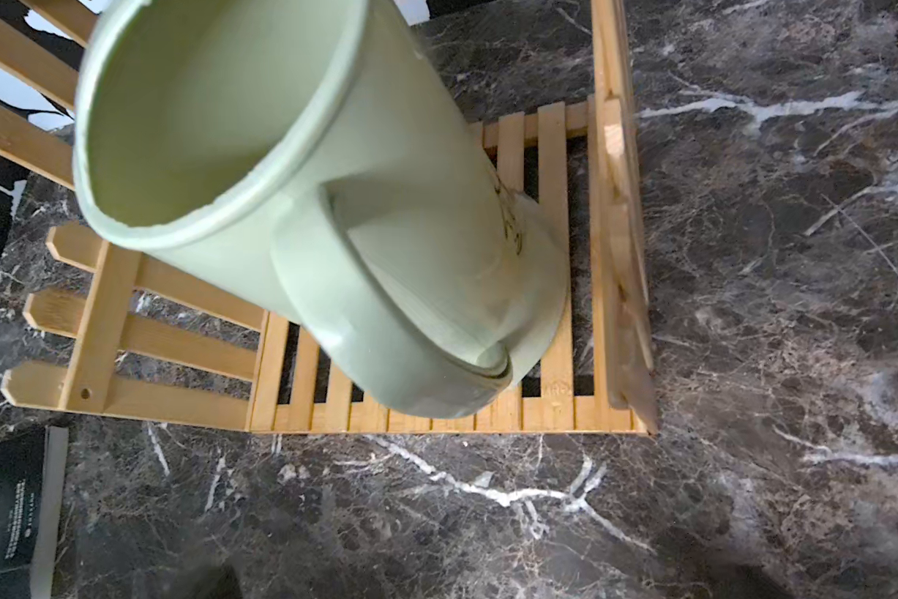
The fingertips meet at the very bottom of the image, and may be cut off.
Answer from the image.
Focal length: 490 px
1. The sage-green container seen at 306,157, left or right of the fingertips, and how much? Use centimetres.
left by 4.3
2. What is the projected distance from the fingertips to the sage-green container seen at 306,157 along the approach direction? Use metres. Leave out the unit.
0.065
